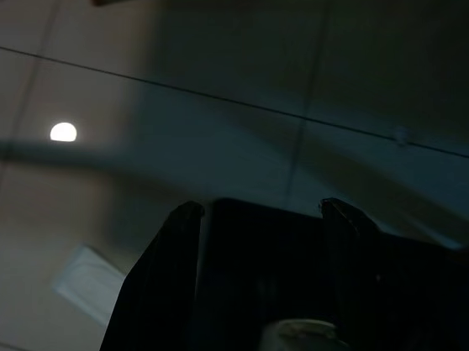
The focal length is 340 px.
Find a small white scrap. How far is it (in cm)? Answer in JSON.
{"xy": [89, 282], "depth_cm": 66.7}
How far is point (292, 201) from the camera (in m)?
0.696
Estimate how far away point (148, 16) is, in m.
0.779
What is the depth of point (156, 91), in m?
0.750
